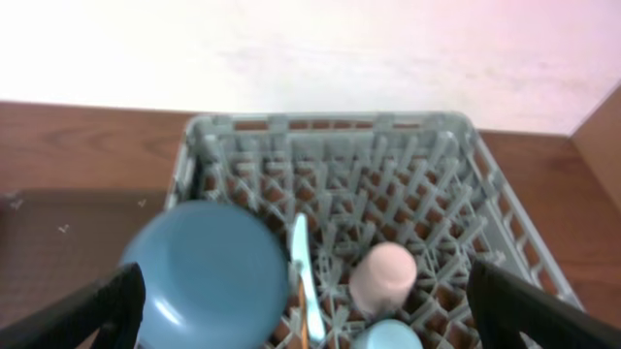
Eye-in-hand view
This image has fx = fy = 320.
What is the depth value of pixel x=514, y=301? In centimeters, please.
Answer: 7.1 cm
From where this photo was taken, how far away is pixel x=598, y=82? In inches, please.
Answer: 23.4 in
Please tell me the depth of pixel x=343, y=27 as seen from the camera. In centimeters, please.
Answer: 52.8 cm
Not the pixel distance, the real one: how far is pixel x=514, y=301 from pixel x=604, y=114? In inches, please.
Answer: 31.1 in
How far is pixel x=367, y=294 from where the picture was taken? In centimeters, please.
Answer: 38.6 cm
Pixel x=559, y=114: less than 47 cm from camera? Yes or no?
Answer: No
